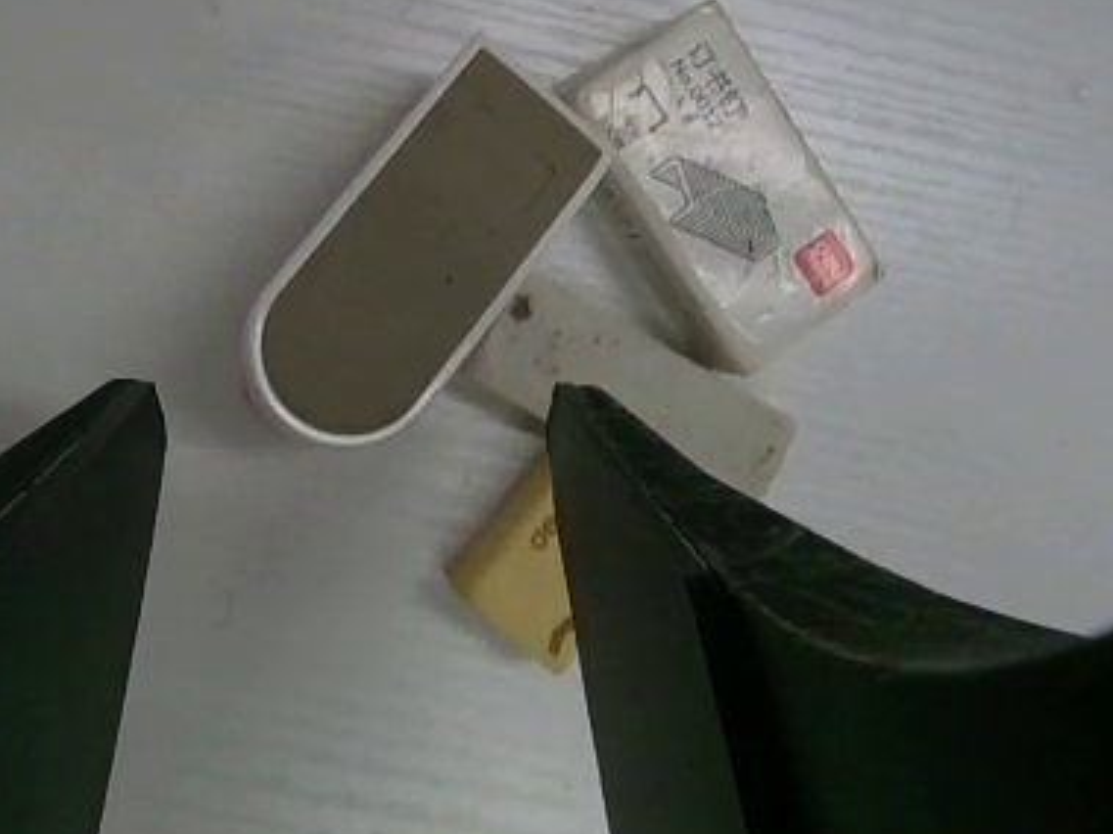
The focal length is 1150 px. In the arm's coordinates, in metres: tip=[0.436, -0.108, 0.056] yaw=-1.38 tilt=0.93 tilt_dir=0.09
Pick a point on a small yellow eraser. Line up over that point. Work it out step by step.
Small yellow eraser: pixel (506, 571)
Where the gripper would land: (349, 404)
Gap right in the picture ~ 0.027 m
Gap up in the picture ~ -0.029 m
Picture right, in the arm's axes = (cos(yaw), sin(yaw)) = (cos(-1.38), sin(-1.38)) = (0.190, -0.982)
Picture up, in the arm's axes = (-sin(yaw), cos(yaw)) = (0.982, 0.190)
Move = gap right * picture right + gap up * picture up = 0.027 * (0.190, -0.982) + (-0.029) * (0.982, 0.190) = (-0.023, -0.032) m
Goal = tip + move = (0.436, -0.108) + (-0.023, -0.032) = (0.413, -0.140) m
Distance to move = sqrt((-0.023)**2 + (-0.032)**2) = 0.039 m
Lined up before the move (within 0.02 m)? 0.039 >= 0.02, so no
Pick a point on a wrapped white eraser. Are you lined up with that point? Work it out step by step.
Wrapped white eraser: pixel (723, 183)
Where the gripper would land: (349, 404)
Gap right in the picture ~ 0.062 m
Gap up in the picture ~ 0.033 m
Picture right, in the arm's axes = (cos(yaw), sin(yaw)) = (cos(-1.38), sin(-1.38)) = (0.190, -0.982)
Picture up, in the arm's axes = (-sin(yaw), cos(yaw)) = (0.982, 0.190)
Move = gap right * picture right + gap up * picture up = 0.062 * (0.190, -0.982) + 0.033 * (0.982, 0.190) = (0.044, -0.055) m
Goal = tip + move = (0.436, -0.108) + (0.044, -0.055) = (0.480, -0.163) m
Distance to move = sqrt(0.044**2 + (-0.055)**2) = 0.070 m
Lined up (within 0.02 m)? 0.070 >= 0.02, so no
